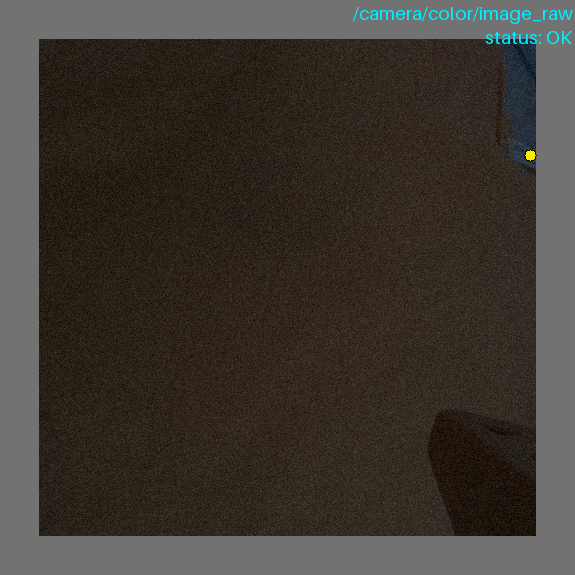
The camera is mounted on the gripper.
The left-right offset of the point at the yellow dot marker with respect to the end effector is 188 mm right.
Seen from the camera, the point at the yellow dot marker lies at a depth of 258 mm.
